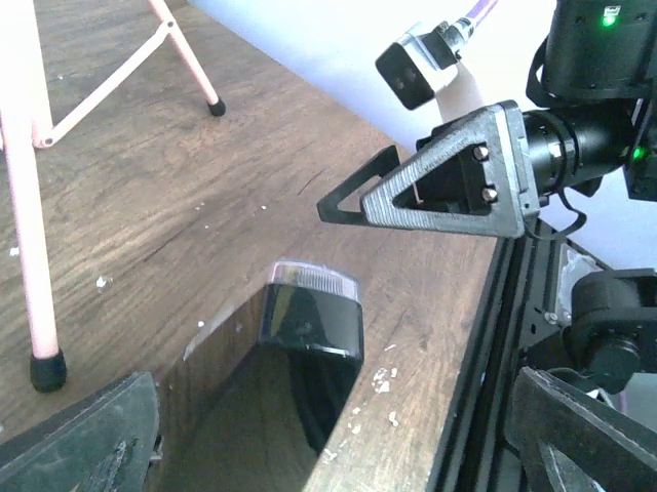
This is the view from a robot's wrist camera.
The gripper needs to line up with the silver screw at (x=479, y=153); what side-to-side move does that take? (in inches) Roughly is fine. 3 inches right
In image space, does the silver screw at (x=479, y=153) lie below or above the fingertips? Above
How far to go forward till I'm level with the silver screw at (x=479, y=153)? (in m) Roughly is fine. Roughly 0.13 metres
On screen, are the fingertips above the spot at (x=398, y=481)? Yes
